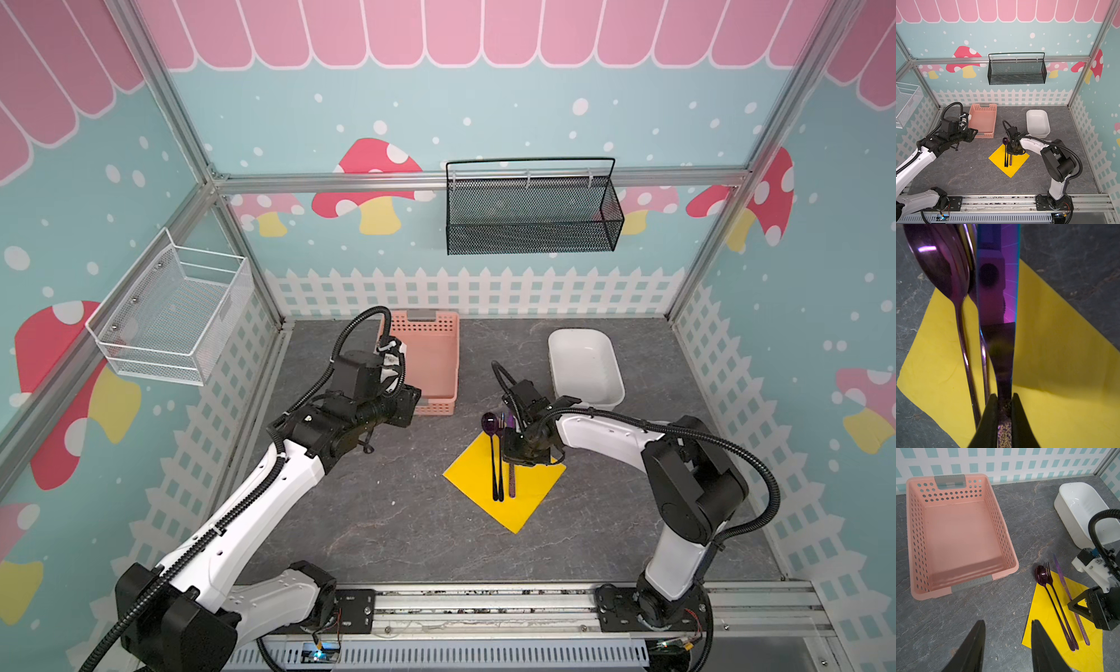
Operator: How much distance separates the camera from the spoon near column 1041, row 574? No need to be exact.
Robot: 35 centimeters
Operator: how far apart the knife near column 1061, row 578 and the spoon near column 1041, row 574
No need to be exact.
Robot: 8 centimeters
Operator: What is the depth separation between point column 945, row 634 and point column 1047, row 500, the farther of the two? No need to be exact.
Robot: 22 centimeters
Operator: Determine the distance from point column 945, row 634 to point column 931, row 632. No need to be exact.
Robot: 3 centimeters
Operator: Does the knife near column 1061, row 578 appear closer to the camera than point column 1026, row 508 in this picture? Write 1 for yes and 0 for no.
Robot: 1
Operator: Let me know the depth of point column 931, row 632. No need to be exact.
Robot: 28 centimeters
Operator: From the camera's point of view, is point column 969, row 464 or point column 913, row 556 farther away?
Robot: Point column 969, row 464
